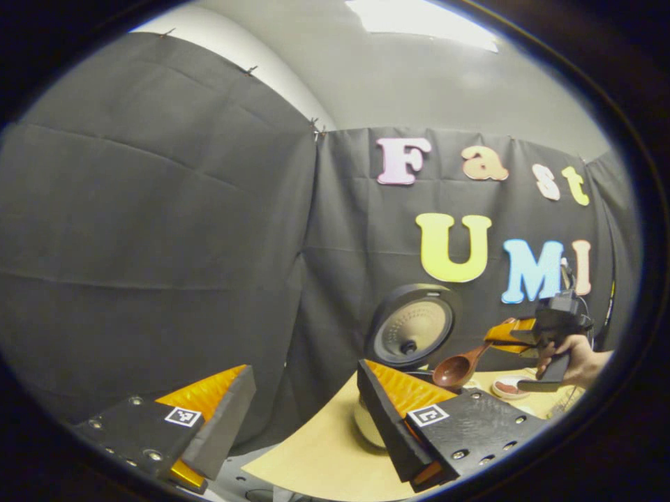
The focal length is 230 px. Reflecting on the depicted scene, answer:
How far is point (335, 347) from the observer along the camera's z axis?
3.282 feet

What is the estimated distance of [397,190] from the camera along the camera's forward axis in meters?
1.063

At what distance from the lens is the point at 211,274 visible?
64.0 centimetres

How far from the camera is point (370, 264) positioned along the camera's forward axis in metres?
1.016

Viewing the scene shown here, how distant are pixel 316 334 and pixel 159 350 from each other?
0.735 metres

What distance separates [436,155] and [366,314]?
3.342 feet

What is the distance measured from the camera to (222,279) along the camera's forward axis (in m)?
0.680

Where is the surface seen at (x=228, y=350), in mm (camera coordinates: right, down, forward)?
(-381, 421, 679)

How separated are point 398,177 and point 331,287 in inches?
28.61

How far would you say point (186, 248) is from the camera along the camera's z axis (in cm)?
55.3

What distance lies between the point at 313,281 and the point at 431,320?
0.662m

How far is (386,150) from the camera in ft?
3.753

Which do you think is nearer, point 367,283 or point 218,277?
point 218,277

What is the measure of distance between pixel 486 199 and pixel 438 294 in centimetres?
76.3

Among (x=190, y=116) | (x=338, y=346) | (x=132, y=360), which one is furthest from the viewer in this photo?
(x=338, y=346)

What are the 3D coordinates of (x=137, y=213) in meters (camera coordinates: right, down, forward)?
(-0.498, -0.114, 0.397)

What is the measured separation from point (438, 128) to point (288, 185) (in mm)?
1012

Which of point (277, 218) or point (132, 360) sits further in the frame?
point (277, 218)

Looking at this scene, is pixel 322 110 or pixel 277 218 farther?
pixel 322 110

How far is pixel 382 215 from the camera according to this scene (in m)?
1.054

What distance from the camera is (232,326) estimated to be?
706 mm

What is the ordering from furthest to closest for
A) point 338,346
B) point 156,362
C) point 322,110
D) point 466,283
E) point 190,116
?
1. point 322,110
2. point 338,346
3. point 466,283
4. point 190,116
5. point 156,362

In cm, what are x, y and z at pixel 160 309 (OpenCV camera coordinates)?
(-47.9, 19.0, 46.2)
